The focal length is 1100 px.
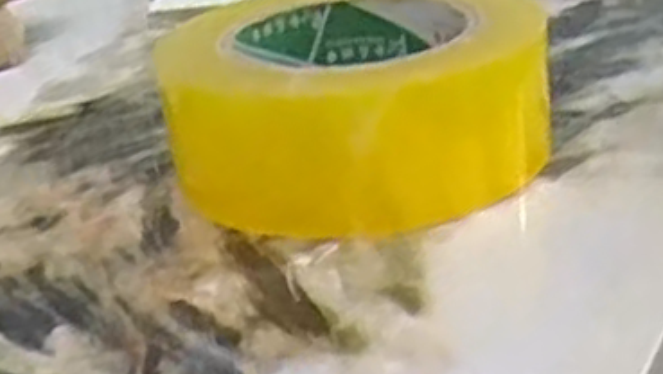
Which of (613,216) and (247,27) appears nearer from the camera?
(613,216)

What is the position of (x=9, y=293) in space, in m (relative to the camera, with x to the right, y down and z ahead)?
(-0.084, 0.028, 0.302)

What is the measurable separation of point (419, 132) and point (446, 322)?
2.32 inches

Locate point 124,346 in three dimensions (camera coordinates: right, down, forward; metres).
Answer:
(-0.049, 0.038, 0.271)

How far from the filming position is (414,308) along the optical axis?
268 mm

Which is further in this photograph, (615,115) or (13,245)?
(615,115)

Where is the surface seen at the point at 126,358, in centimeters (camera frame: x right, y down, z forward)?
(-4.8, 4.0, 26.4)

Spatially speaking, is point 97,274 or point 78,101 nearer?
point 97,274

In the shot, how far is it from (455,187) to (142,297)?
89mm

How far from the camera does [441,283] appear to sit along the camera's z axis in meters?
0.276

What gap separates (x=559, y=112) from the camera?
1.240 ft

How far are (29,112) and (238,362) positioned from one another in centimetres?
21.3

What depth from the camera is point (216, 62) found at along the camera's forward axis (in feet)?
1.085

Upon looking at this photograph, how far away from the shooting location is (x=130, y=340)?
272 mm

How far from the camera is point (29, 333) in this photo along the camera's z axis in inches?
11.08

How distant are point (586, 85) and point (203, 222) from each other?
0.504 feet

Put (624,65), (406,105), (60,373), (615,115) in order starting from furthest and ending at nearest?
(624,65) > (615,115) > (406,105) > (60,373)

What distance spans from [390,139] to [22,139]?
0.172 m

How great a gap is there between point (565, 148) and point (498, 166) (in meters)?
0.045

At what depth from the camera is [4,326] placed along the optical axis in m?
0.287

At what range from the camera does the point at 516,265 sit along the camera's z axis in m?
0.282

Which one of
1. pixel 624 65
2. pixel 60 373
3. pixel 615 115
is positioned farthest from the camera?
pixel 624 65

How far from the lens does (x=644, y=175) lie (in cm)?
32.1
